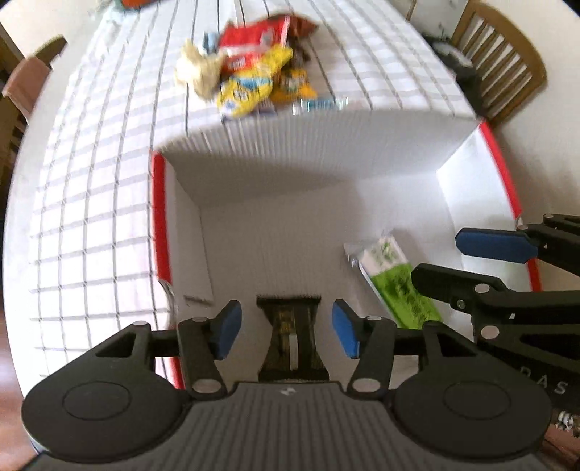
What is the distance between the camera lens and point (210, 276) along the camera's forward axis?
247mm

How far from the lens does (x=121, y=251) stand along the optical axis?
0.829 feet

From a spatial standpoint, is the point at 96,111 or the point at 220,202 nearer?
the point at 220,202

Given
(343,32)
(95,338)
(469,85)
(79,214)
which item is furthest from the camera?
(469,85)

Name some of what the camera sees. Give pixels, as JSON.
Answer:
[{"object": "dark snack packet", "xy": [290, 337]}]

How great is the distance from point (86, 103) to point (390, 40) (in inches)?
20.77

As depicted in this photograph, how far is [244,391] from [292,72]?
336mm

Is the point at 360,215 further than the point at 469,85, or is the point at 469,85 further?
the point at 469,85

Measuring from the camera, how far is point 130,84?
0.32 m

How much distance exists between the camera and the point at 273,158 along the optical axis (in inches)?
8.47

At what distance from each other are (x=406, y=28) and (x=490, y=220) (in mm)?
435

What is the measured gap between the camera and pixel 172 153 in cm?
17.5

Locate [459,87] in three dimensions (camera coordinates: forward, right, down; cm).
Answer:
(70.6, 61.7, -55.3)

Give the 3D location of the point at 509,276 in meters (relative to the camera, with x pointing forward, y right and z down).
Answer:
(0.182, 0.200, 0.031)

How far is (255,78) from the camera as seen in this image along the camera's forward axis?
27.3 cm

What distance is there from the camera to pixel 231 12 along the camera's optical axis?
365 millimetres

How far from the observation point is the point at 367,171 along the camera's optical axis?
0.26 meters

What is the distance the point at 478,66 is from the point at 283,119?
109.1 cm
